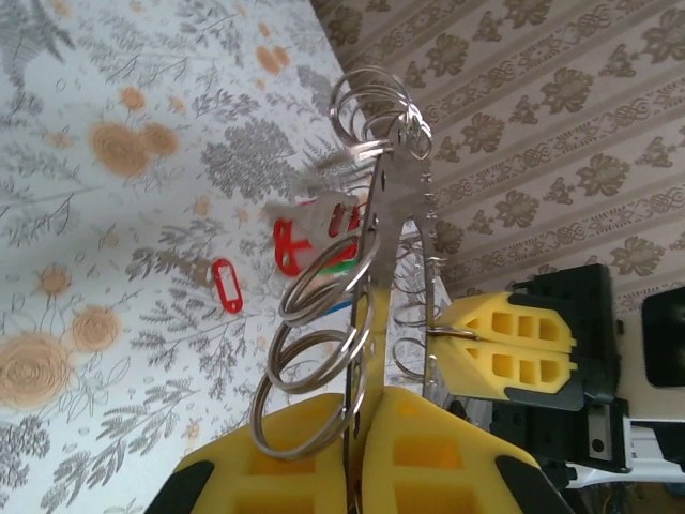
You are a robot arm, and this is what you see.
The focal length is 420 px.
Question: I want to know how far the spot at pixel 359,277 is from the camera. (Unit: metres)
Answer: 0.081 metres

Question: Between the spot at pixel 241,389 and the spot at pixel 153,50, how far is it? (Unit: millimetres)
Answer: 320 millimetres

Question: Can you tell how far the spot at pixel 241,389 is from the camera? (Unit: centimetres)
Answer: 34.0 centimetres

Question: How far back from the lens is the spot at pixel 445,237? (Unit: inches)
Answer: 30.8 inches

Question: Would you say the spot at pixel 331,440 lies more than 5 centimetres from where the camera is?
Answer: yes

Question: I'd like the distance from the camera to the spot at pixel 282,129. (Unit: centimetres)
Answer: 51.3 centimetres

